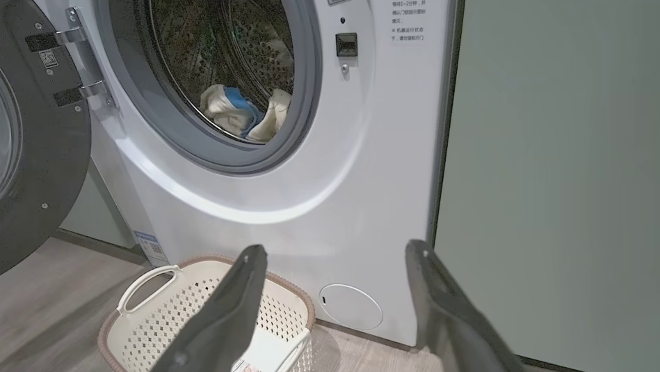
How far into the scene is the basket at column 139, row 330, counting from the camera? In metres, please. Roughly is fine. 0.53 m, roughly.
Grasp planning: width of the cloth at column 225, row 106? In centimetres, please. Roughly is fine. Roughly 9 cm.
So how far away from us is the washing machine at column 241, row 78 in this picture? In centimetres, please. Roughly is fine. 52 cm from the camera.
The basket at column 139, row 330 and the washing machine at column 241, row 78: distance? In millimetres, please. About 427 mm apart.
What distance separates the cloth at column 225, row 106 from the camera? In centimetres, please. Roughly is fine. I'd say 53 cm.
